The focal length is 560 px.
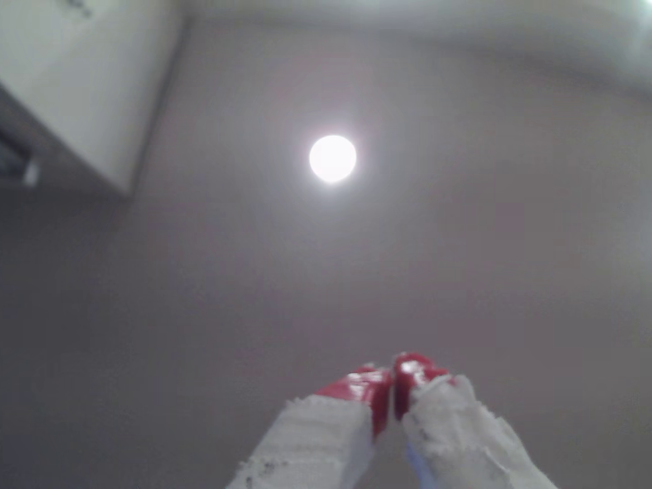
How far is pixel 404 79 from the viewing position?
4.890 ft

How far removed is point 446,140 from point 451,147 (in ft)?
0.080

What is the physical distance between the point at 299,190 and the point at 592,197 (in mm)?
818

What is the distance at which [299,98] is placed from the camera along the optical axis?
147.5 cm

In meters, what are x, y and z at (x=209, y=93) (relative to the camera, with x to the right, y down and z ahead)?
(-0.324, -0.423, 1.478)

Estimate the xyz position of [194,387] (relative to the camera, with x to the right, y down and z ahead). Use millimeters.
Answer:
(-329, 356, 1328)

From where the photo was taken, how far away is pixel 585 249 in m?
1.389

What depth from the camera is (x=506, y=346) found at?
1340mm

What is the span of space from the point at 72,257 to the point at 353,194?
0.787m

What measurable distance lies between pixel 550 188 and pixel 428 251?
1.305ft

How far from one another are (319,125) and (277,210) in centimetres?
25.6

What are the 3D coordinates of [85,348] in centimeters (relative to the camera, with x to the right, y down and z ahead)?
(-64.4, 27.4, 134.6)

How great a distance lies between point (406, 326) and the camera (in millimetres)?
1352

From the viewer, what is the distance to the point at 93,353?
52.91 inches

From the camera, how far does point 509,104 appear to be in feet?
4.843

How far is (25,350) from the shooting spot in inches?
52.94

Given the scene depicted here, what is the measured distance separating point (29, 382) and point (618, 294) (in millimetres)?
1676

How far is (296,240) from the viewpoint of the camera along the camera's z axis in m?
1.397
